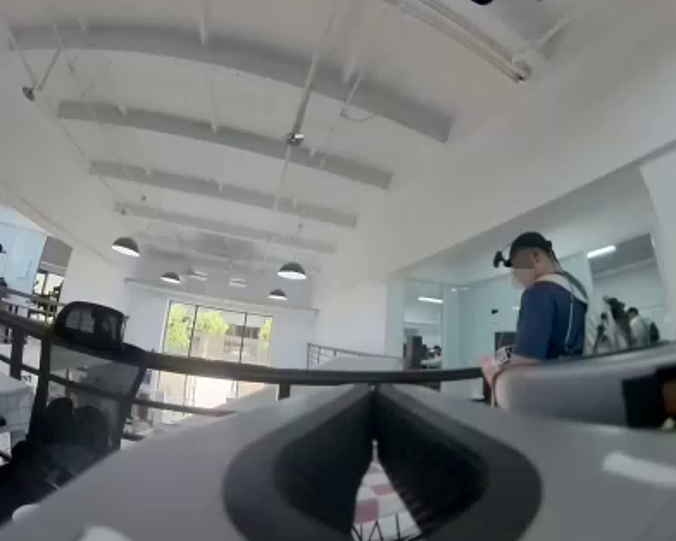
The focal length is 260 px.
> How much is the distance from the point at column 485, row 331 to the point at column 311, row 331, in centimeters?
405.1 cm
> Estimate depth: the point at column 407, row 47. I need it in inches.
72.9 in
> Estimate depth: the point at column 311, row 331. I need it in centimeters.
647.0 cm
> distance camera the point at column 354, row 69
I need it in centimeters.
220.0 cm
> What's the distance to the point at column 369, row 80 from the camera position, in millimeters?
2290 mm
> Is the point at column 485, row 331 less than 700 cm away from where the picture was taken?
yes
